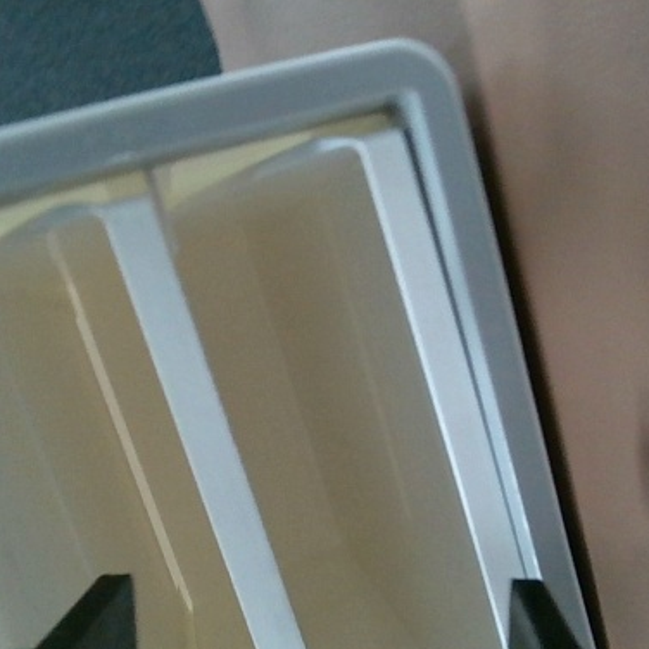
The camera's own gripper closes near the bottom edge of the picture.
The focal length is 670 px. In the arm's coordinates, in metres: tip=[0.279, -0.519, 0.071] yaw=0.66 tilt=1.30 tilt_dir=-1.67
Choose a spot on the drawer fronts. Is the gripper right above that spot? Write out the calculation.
Drawer fronts: pixel (221, 463)
Going straight down, the gripper lands at: (588, 506)
Offset right in the picture: about -0.037 m
Offset up in the picture: about 0.024 m
Picture right, in the arm's axes = (cos(yaw), sin(yaw)) = (cos(0.66), sin(0.66)) = (0.790, 0.613)
Picture up, in the arm's axes = (-sin(yaw), cos(yaw)) = (-0.613, 0.790)
Move = offset right * picture right + offset up * picture up = -0.037 * (0.790, 0.613) + 0.024 * (-0.613, 0.790) = (-0.044, -0.004) m
New position = tip + move = (0.279, -0.519) + (-0.044, -0.004) = (0.235, -0.523) m
Distance to move = sqrt((-0.044)^2 + (-0.004)^2) = 0.044 m
Lined up (within 0.02 m)? 0.044 >= 0.02, so no
